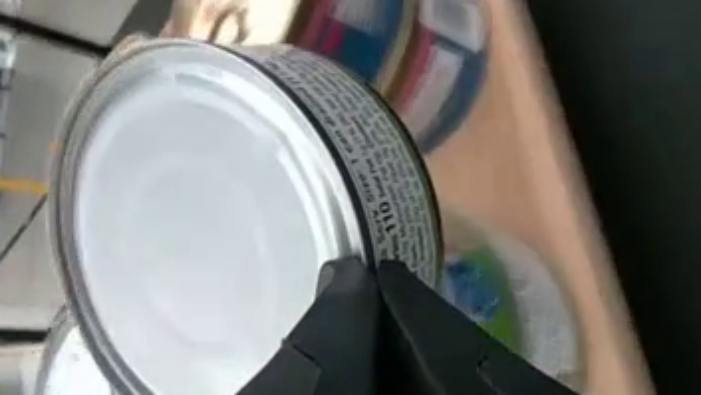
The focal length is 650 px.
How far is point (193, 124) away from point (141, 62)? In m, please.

Close to 0.016 meters.

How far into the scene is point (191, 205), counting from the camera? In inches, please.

Somewhere near 4.9 inches.

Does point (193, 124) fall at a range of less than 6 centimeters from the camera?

No

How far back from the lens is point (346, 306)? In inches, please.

Estimated at 3.3 inches.

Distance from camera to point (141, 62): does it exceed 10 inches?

No

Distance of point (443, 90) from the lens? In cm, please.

It's 21.7 centimeters away.

